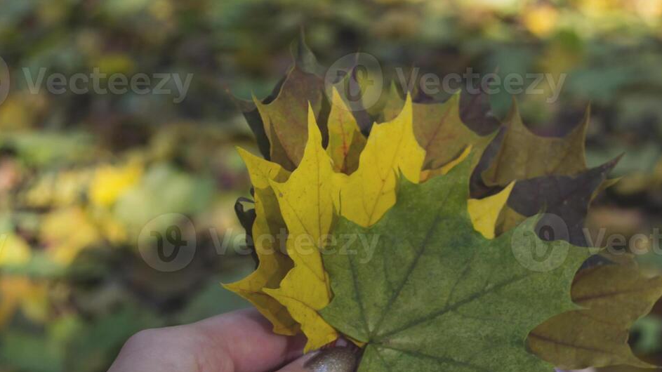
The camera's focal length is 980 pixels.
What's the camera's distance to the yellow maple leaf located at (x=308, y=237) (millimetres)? 329 mm
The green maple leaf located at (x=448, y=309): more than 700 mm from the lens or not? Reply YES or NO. NO
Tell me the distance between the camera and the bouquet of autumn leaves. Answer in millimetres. 332 mm
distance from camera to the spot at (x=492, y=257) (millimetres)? 327 mm
